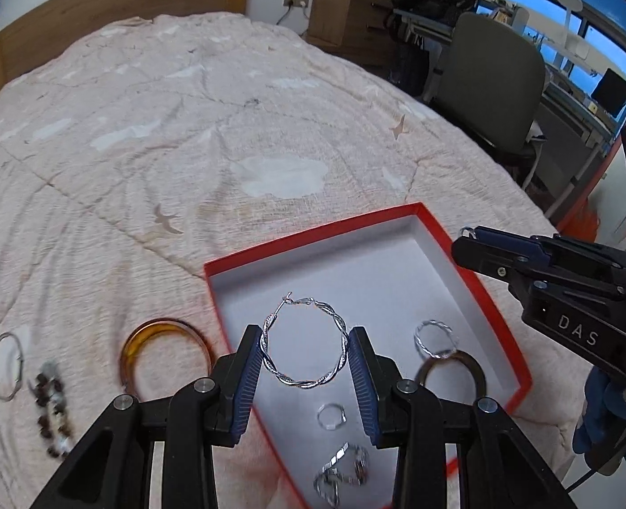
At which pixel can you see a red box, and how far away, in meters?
(472,286), 0.213 meters

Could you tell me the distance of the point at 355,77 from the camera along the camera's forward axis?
0.514m

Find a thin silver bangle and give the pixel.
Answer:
(5, 365)

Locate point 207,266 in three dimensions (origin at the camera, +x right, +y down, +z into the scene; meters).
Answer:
(-0.070, 0.008, 0.176)

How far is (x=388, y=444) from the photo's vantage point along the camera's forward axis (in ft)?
0.197

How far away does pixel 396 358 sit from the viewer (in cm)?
19.9

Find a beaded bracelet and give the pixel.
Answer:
(50, 410)

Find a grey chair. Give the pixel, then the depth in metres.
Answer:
(491, 91), 0.672 metres

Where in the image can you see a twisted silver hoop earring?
(305, 345)

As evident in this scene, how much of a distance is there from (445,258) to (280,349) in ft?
0.546

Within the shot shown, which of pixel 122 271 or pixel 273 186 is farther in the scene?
pixel 273 186

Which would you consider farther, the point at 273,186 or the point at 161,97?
the point at 161,97

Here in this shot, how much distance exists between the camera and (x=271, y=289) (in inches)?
8.41

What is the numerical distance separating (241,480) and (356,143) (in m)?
0.391

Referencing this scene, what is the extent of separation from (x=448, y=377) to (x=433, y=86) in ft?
5.515

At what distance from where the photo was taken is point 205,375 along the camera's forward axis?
0.166 m

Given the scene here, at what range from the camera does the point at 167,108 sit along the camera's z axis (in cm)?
37.6

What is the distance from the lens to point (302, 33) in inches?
53.81

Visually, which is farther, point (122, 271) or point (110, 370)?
point (122, 271)

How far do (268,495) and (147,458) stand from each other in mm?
128

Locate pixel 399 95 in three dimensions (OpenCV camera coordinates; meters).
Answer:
(0.176, -0.322, 0.474)

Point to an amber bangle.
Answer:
[164,353]

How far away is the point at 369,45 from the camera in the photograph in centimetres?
125.5
